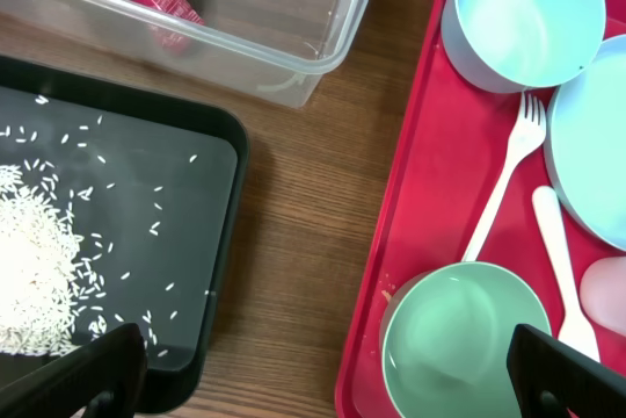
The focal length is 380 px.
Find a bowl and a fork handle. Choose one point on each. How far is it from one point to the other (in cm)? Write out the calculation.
Bowl: at (521, 44), depth ≈ 31.0 cm
Fork handle: at (485, 224), depth ≈ 29.2 cm
Gap across the image ≈ 15.4 cm
Depth gap = 31.0 − 29.2 = 1.8 cm
Total distance = √(gap across the image² + depth gap²) = √(15.4² + 1.8²) = 15.5 cm
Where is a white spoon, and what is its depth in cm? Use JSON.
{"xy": [577, 337], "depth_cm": 30.0}
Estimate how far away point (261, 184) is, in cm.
27.5
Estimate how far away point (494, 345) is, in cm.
28.5
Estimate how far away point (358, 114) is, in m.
0.290
